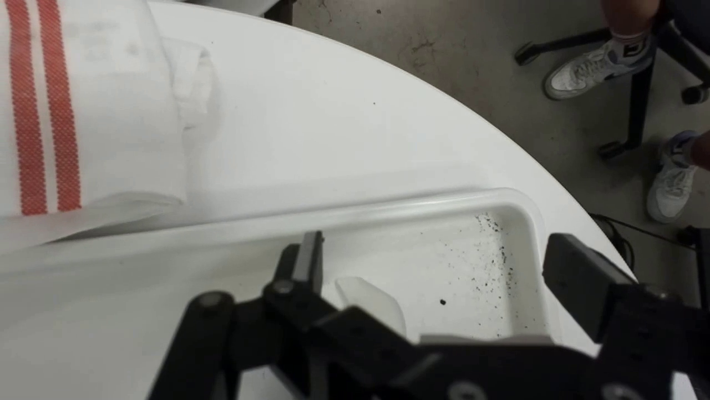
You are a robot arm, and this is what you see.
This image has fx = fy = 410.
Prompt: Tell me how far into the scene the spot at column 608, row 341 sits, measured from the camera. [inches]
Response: 3.5in

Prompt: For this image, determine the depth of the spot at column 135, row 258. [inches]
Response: 9.6in

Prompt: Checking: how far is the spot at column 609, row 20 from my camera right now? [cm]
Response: 94.5cm

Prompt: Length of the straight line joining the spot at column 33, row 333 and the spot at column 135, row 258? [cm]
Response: 6.7cm

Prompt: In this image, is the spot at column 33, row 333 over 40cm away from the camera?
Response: no

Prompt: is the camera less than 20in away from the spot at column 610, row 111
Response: no

